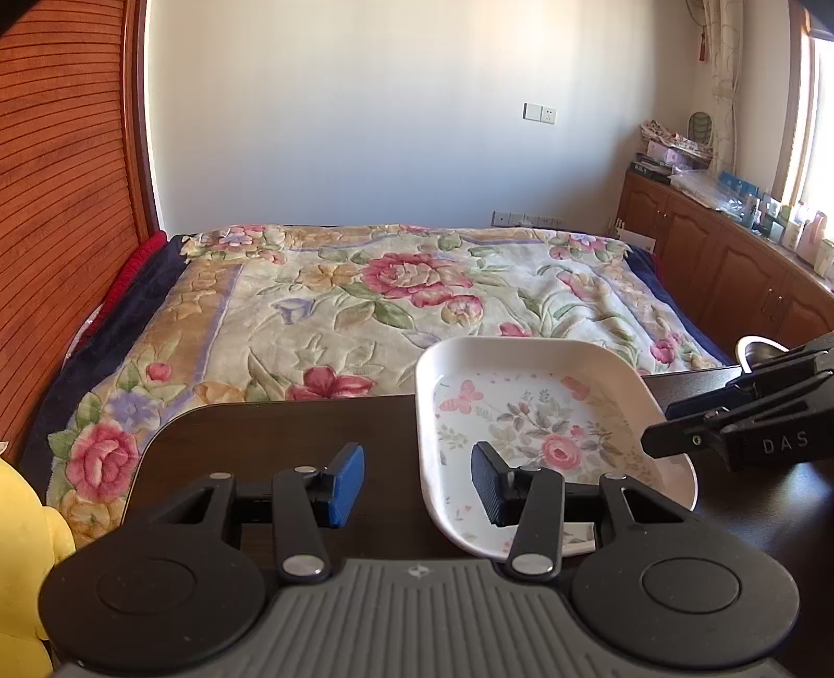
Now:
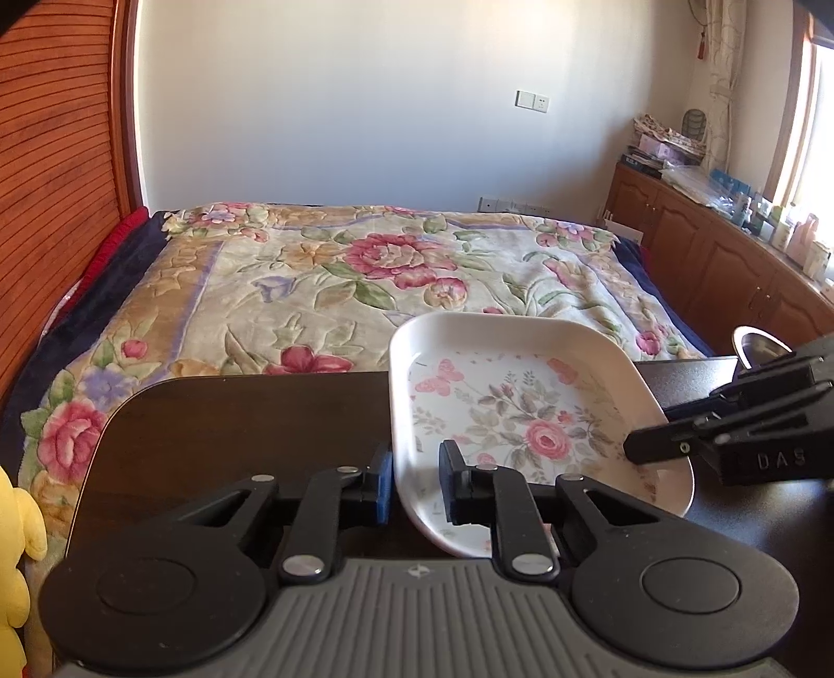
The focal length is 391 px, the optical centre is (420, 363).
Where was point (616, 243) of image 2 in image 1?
[629, 252]
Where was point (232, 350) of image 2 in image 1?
[255, 372]
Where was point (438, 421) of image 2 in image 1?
[460, 436]
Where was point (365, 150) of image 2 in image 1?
[377, 168]
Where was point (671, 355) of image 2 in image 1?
[685, 363]
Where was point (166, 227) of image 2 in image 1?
[184, 251]
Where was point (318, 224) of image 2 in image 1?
[334, 244]
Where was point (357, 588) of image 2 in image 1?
on the gripper
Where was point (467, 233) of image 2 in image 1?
[481, 249]
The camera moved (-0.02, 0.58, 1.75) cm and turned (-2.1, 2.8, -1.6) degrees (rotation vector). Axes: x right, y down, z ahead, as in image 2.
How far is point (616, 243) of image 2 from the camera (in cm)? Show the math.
In image 1: (629, 252)
Lens distortion: too large to triangulate
Depth ~ 115.5 cm
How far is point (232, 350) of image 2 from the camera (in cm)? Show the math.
In image 1: (255, 372)
Lens distortion: too large to triangulate
Depth ~ 58.8 cm
